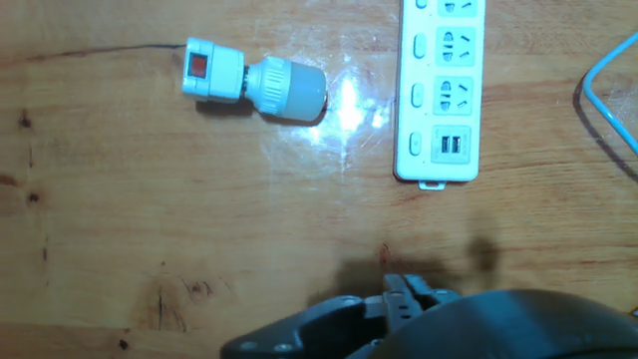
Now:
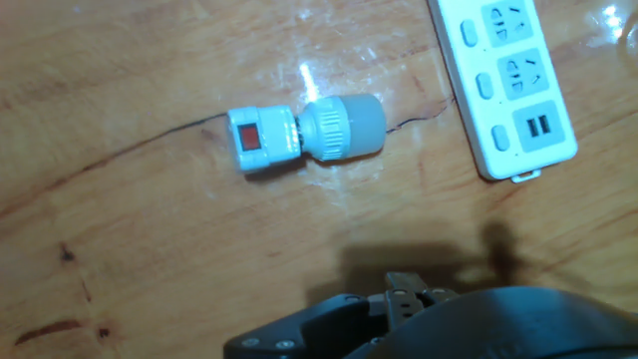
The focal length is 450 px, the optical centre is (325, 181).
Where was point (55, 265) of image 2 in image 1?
[12, 127]
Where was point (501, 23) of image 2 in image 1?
[450, 46]
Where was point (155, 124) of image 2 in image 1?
[135, 35]
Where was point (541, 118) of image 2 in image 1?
[455, 138]
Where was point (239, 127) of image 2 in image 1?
[192, 54]
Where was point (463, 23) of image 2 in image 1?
[417, 36]
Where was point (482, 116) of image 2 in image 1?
[407, 120]
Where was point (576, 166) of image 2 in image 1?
[478, 192]
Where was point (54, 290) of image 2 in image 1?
[5, 148]
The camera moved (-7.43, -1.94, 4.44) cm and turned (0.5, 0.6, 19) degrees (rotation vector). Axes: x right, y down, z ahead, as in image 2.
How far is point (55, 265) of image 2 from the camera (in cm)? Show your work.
Match in image 1: (12, 127)
Lens distortion: small
With the camera's turn undone = (12, 127) rotated by (-0.5, -0.6, -19) degrees = (5, 237)
Shift in x = 5 - 55 = -50 px
Pixels from centre = 5 - 325 = -320 px
Depth = (focal length * move right - pixels from centre * move ahead) / shift = (450 * (-7.43) - (-320) * 4.44) / (-50) = (-3343.5 - (-1420.8)) / (-50) = -1922.7 / (-50) = 38.5 cm
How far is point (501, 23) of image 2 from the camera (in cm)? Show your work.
Match in image 1: (450, 46)
Lens distortion: small
With the camera's turn undone = (450, 46) rotated by (-0.5, -0.6, -19) degrees = (395, 18)
Shift in x = 395 - 501 = -106 px
Pixels from centre = 395 - 325 = 70 px
Depth = (focal length * move right - pixels from centre * move ahead) / shift = (450 * (-7.43) - 70 * 4.44) / (-106) = (-3343.5 - 310.8) / (-106) = -3654.3 / (-106) = 34.5 cm
